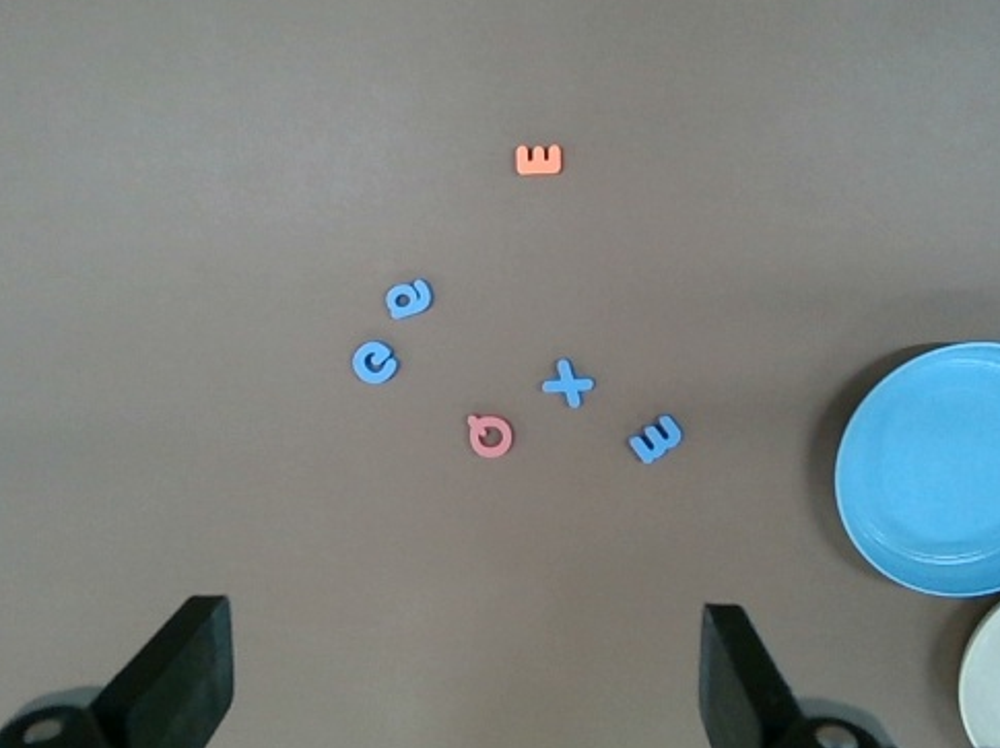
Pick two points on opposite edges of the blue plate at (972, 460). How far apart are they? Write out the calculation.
Actual span ≈ 19.5 cm
Edge pixels: (970, 343), (970, 594)
Span in the image = 594 - 343 = 251 px
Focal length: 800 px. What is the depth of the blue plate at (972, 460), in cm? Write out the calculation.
Depth = focal length × actual span / span in the image = 800 × 19.5 / 251 = 62.2 cm
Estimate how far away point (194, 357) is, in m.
0.623
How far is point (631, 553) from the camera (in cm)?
63.5
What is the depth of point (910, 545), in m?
0.618
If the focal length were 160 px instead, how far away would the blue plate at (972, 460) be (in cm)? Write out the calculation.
Depth = focal length × actual span / span in the image = 160 × 19.5 / 251 = 12.4 cm
